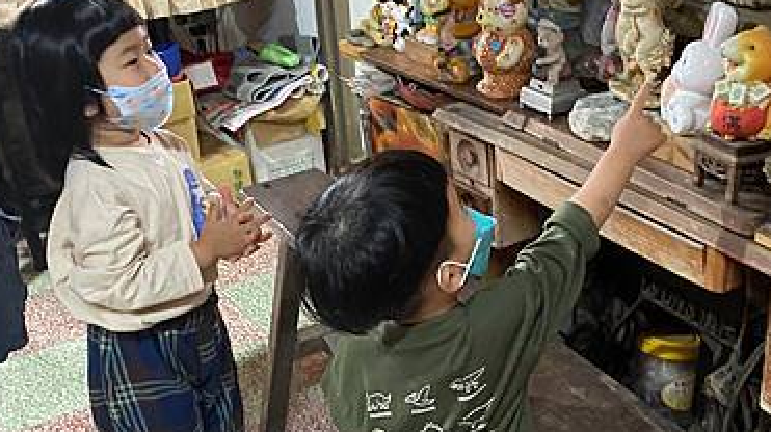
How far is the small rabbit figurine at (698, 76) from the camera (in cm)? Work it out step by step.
Opposite edges: (718, 0), (672, 133)
Real size ≈ 21.4 cm
Size in the image = √((718 - 672)² + (133 - 0)²) = 141 px
Focal length ≈ 980 px
Depth = focal length · real size / size in the image = 980 · 21.4 / 141 = 148.7 cm
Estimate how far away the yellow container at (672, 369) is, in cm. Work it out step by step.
Opposite edges: (670, 333), (671, 414)
Real size ≈ 16.9 cm
Size in the image = √((671 - 670)² + (414 - 333)²) = 81 px
Depth = focal length · real size / size in the image = 980 · 16.9 / 81 = 204.5 cm
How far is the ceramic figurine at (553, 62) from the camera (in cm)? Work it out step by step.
Opposite edges: (558, 26), (536, 113)
Real size ≈ 16.3 cm
Size in the image = √((558 - 536)² + (113 - 26)²) = 90 px
Depth = focal length · real size / size in the image = 980 · 16.3 / 90 = 177.5 cm
